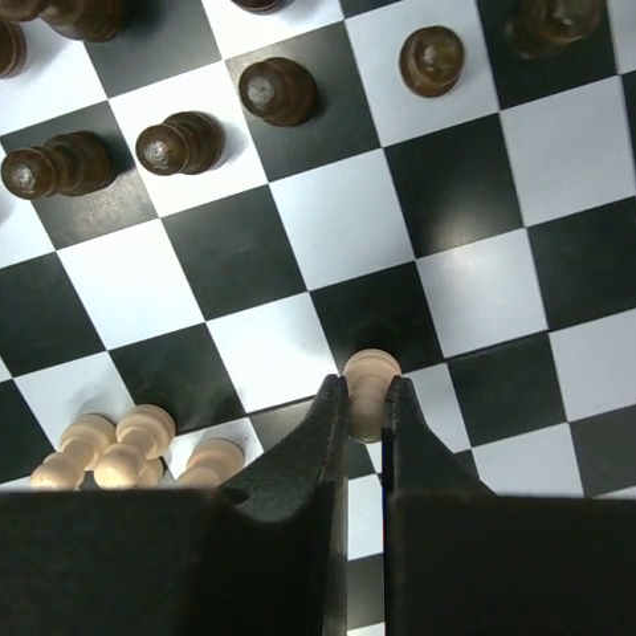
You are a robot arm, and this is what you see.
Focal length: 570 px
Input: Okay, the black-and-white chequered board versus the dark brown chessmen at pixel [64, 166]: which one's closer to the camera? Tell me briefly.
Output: I'd say the dark brown chessmen.
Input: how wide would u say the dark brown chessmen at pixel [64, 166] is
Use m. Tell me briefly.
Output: Just about 0.012 m.
